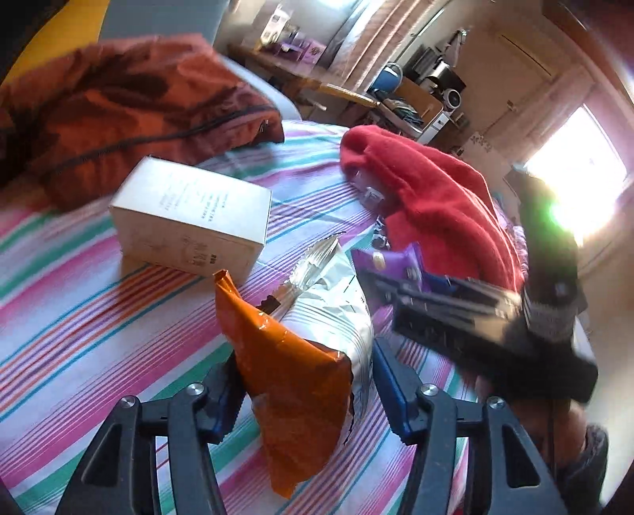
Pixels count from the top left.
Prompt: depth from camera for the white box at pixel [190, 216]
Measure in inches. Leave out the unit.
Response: 4.6

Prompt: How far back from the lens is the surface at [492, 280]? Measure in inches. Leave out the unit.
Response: 8.3

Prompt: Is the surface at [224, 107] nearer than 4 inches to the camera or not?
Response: no

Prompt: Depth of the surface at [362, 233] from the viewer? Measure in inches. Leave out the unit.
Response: 10.5

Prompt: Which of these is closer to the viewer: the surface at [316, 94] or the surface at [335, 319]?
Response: surface at [335, 319]

